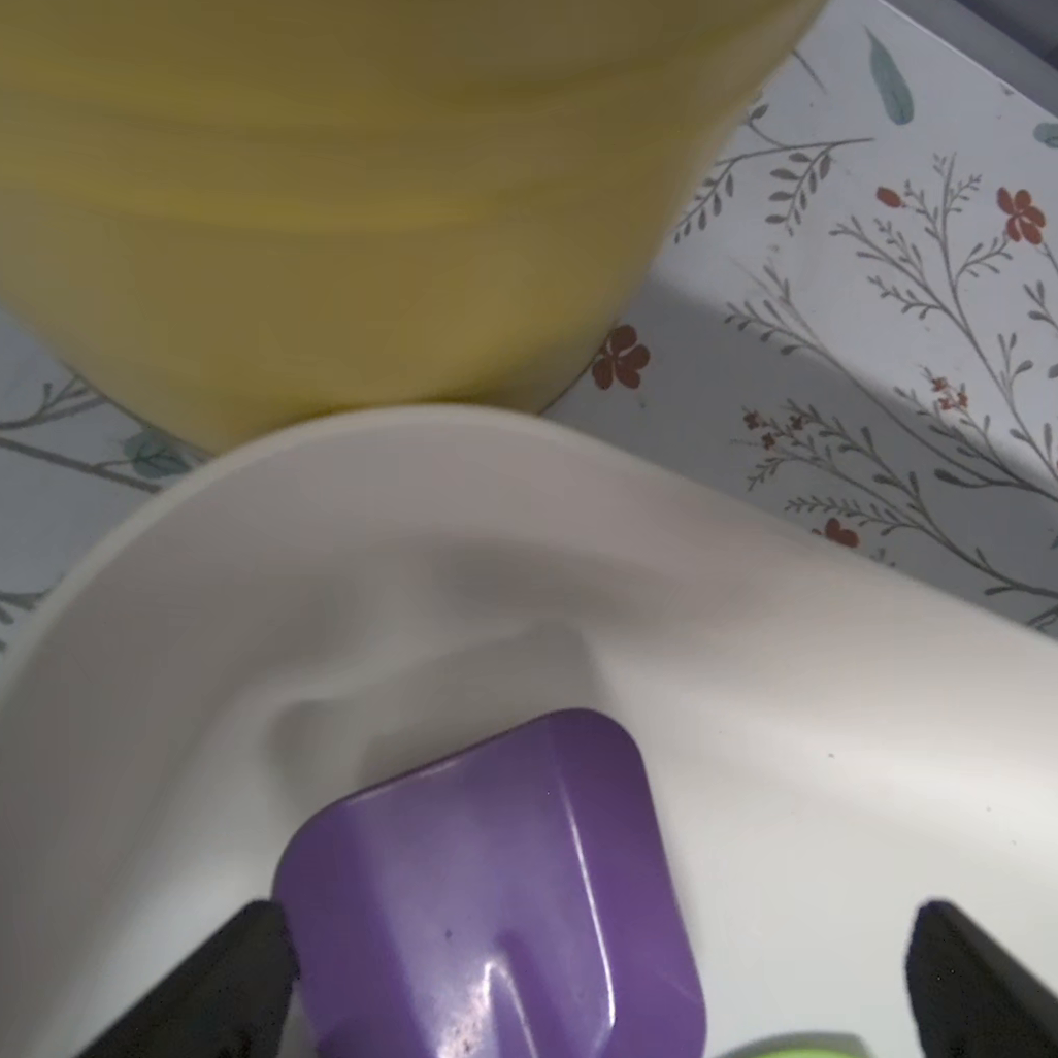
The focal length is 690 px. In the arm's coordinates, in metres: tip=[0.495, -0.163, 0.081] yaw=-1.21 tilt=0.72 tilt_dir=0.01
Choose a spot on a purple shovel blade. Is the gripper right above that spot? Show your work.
Purple shovel blade: at (504, 1004)
Going straight down, the gripper lands at: (531, 861)
Gap right in the image: about -0.005 m
Gap up in the image: about -0.024 m
Image right, in the arm's axes = (cos(yaw), sin(yaw)) = (cos(-1.21), sin(-1.21)) = (0.353, -0.936)
Image up, in the arm's axes = (-sin(yaw), cos(yaw)) = (0.936, 0.353)
Move = gap right * image right + gap up * image up = -0.005 * (0.353, -0.936) + (-0.024) * (0.936, 0.353) = (-0.024, -0.004) m
Target = tip + move = (0.495, -0.163) + (-0.024, -0.004) = (0.471, -0.167) m
Distance to move = sqrt((-0.024)^2 + (-0.004)^2) = 0.024 m
Lined up (within 0.02 m)? 0.024 >= 0.02, so no
